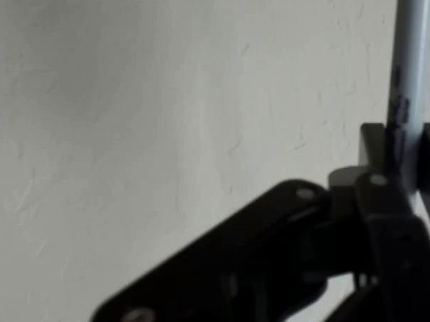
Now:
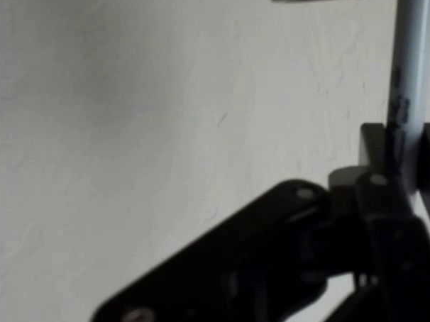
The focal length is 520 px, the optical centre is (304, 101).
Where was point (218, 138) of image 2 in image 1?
[240, 69]
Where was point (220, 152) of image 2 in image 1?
[242, 82]
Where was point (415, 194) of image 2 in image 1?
on the gripper
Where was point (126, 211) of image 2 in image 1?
[153, 139]
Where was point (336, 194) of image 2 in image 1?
on the gripper
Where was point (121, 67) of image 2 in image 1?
out of view
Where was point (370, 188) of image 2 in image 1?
on the gripper
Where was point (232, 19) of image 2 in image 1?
out of view
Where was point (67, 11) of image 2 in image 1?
out of view
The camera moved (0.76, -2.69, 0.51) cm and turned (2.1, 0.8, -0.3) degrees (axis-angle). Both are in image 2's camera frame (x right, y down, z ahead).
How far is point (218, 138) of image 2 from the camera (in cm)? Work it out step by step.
Match in image 1: (240, 69)
Lens distortion: small
Without the rotation = (240, 69) rotated by (-2.1, -0.8, 0.3) degrees = (233, 88)
Shift in y = 88 − 138 = -50 px
Pixels from centre = 88 − 101 = -13 px
Depth = (focal length × move down − pixels from centre × move ahead) / shift = (520 × (-2.69) − (-13) × 0.51) / (-50) = (-1398.8 − (-6.63)) / (-50) = -1392.17 / (-50) = 27.8 cm
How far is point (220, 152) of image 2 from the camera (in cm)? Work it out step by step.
Match in image 1: (242, 82)
Lens distortion: small
Without the rotation = (242, 82) rotated by (-2.1, -0.8, 0.3) degrees = (235, 101)
Shift in y = 101 − 152 = -51 px
Pixels from centre = 101 − 101 = 0 px
Depth = (focal length × move down − pixels from centre × move ahead) / shift = (520 × (-2.69) − 0 × 0.51) / (-51) = (-1398.8 − 0) / (-51) = -1398.8 / (-51) = 27.4 cm
